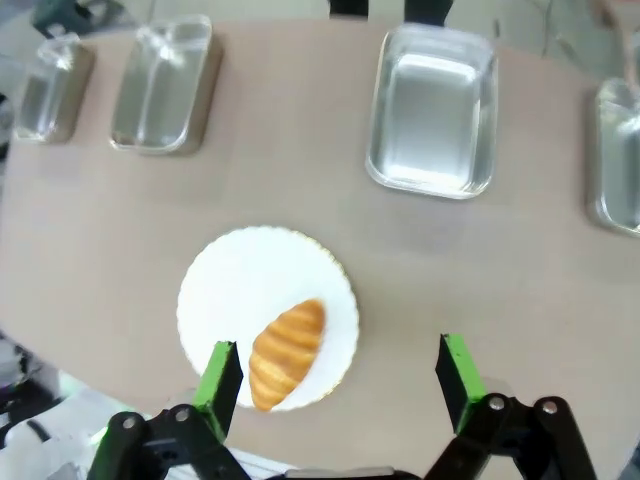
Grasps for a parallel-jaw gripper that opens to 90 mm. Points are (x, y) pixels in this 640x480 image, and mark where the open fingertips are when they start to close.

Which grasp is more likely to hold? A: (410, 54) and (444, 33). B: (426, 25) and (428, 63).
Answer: B

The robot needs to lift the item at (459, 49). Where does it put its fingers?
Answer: [[365, 101], [393, 105]]

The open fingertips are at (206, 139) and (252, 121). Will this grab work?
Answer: No

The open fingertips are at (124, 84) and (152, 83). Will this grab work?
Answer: Yes

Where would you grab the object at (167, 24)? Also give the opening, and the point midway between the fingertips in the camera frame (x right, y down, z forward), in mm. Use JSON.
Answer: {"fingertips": [[194, 74], [236, 55]], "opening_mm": 60, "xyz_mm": [-132, -230, 402]}

